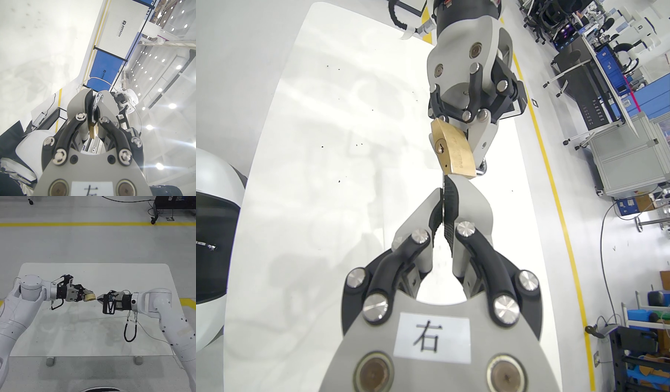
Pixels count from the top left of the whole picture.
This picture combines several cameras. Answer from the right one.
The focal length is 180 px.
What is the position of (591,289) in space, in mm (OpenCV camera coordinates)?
(1613, 1056, 1708)

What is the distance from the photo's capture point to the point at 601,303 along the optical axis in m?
1.725

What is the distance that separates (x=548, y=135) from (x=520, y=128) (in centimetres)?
55.2

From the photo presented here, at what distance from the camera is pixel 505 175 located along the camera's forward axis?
460 millimetres

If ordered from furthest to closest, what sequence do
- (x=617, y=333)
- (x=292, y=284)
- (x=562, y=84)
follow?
(x=562, y=84), (x=617, y=333), (x=292, y=284)

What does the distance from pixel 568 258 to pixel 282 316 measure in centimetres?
217.1

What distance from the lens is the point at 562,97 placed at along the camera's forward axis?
9.367ft

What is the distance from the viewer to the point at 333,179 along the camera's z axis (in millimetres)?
285

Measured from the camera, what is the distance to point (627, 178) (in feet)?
7.098

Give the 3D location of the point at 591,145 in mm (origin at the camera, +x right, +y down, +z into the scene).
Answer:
(2329, -631, 2525)

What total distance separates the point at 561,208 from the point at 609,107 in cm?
143.5

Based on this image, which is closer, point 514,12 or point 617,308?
point 617,308

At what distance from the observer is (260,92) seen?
2.948 feet

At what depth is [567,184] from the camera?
207.0 centimetres

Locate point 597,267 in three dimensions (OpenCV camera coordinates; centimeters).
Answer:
(183.8, 90.8, 187.8)

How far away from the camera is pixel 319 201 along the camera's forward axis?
265 millimetres

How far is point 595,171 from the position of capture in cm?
257.8

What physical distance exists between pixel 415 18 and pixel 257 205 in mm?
2354

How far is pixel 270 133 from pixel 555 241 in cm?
208.1

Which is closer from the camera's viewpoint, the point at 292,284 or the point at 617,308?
the point at 292,284

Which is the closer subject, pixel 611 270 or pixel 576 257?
pixel 576 257

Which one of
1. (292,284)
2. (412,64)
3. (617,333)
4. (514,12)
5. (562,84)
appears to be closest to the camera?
(292,284)

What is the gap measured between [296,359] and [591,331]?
230.6 cm
